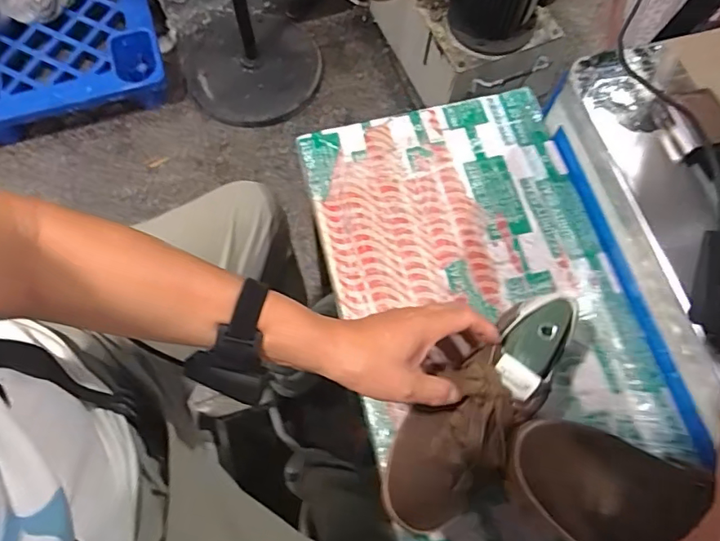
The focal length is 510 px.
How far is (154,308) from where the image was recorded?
0.374 metres

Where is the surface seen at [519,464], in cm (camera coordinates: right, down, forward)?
(13.2, 16.1, 43.2)

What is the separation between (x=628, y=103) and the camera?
1.929 ft

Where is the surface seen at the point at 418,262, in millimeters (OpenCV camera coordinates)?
(68, -10, 602)

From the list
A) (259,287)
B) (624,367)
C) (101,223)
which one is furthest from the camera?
(624,367)

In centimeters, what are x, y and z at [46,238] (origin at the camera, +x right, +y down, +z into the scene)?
(-21.7, -2.2, 34.8)

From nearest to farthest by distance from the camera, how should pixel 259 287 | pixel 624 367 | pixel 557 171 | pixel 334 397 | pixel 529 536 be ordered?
1. pixel 259 287
2. pixel 529 536
3. pixel 624 367
4. pixel 557 171
5. pixel 334 397

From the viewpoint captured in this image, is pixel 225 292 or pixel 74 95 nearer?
pixel 225 292

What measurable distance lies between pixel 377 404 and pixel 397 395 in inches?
5.47

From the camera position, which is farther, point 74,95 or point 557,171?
point 74,95

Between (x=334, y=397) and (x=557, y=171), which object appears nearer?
(x=557, y=171)

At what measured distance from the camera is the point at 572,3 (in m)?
1.603

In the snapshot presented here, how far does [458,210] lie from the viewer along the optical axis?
2.052ft

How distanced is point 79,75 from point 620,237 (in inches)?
55.58

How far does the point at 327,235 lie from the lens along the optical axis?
61.3 centimetres

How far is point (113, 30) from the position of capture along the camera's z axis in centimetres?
144.8

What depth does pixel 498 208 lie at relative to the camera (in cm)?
62.7

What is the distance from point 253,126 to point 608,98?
1.089 m

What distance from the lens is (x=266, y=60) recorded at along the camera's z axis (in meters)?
1.504

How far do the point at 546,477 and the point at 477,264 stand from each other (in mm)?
250

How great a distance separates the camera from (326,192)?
63.4 cm

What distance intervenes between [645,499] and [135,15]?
1702 millimetres

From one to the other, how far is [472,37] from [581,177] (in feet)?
2.665
